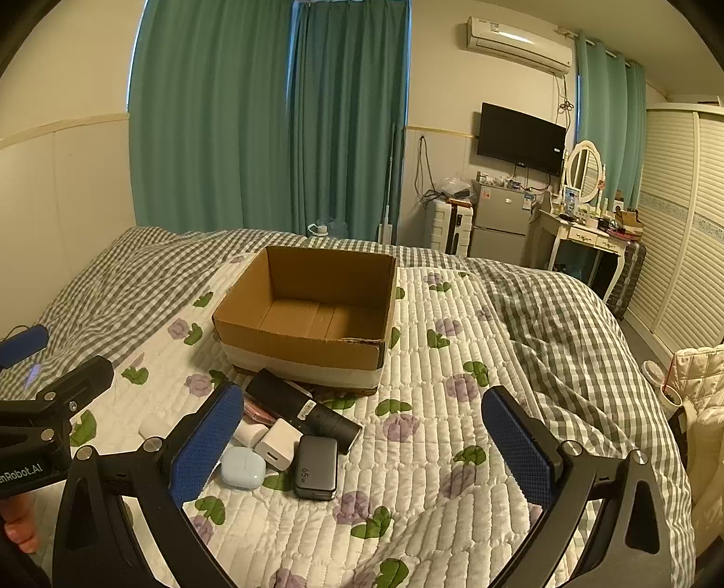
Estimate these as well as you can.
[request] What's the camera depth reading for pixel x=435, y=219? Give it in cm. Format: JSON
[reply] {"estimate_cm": 179.9}
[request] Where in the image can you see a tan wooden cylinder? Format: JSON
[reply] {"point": null}
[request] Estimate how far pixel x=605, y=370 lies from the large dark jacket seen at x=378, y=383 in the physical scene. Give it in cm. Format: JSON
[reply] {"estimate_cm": null}
